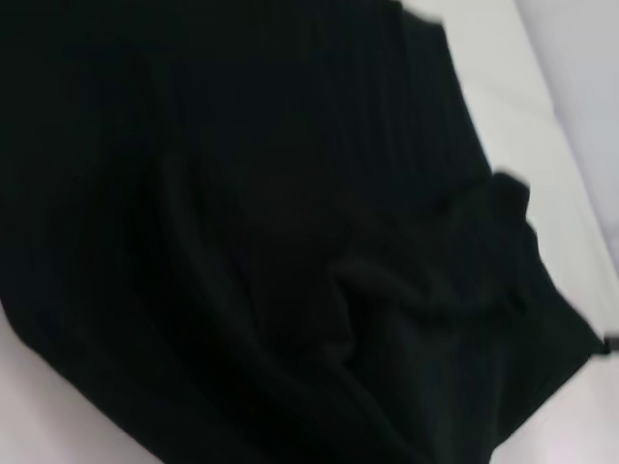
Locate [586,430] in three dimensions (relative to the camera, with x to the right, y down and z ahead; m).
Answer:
(0.276, 0.190, 0.579)

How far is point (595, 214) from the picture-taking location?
872 millimetres

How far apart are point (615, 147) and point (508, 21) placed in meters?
0.25

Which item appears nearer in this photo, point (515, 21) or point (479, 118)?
point (479, 118)

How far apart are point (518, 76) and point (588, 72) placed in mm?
113

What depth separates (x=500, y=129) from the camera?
708 mm

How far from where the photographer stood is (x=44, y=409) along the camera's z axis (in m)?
0.21

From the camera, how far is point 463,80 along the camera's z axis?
0.66 metres

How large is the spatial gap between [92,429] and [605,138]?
2.763 ft

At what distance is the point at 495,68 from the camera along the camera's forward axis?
77.4 centimetres

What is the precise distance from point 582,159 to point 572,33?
18.8 centimetres

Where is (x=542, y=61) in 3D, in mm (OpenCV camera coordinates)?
(368, -269, 916)

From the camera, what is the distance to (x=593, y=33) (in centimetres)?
86.2

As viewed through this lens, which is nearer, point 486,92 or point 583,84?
point 486,92

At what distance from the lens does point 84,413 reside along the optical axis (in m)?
0.22

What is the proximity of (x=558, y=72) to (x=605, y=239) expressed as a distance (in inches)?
10.25

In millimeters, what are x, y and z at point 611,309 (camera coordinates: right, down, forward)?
(409, 99, 788)

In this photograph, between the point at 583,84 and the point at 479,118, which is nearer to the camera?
the point at 479,118

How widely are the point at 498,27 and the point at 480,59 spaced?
5.94 inches

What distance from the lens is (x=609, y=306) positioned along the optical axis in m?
0.79

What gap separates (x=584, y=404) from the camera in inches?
23.54
